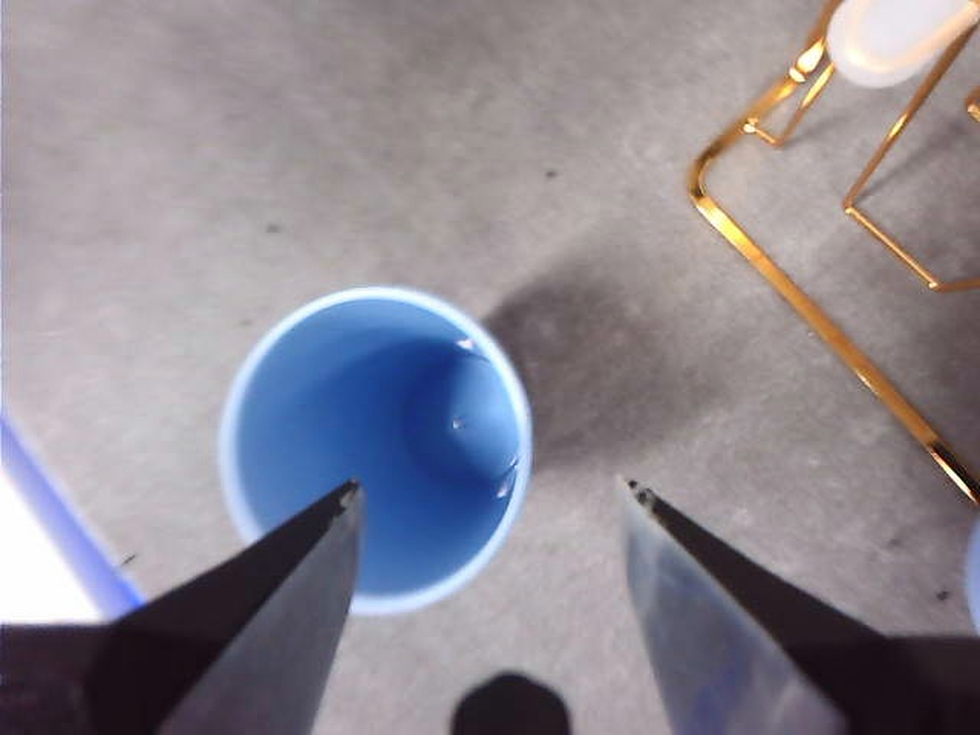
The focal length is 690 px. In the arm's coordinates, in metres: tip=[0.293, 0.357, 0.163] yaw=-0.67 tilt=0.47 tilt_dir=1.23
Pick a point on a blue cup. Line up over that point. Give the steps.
Blue cup: at (378, 386)
Where the gripper would land: (528, 478)
Offset right in the picture ≈ -0.065 m
Offset up in the picture ≈ 0.027 m
Picture right, in the arm's axes = (cos(yaw), sin(yaw)) = (cos(-0.67), sin(-0.67)) = (0.784, -0.621)
Picture up, in the arm's axes = (-sin(yaw), cos(yaw)) = (0.621, 0.784)
Move = offset right * picture right + offset up * picture up = -0.065 * (0.784, -0.621) + 0.027 * (0.621, 0.784) = (-0.034, 0.062) m
Target = tip + move = (0.293, 0.357) + (-0.034, 0.062) = (0.259, 0.419) m
Distance to move = sqrt((-0.034)^2 + 0.062^2) = 0.071 m
Lined up to begin with (within 0.02 m)? 0.071 >= 0.02, so no
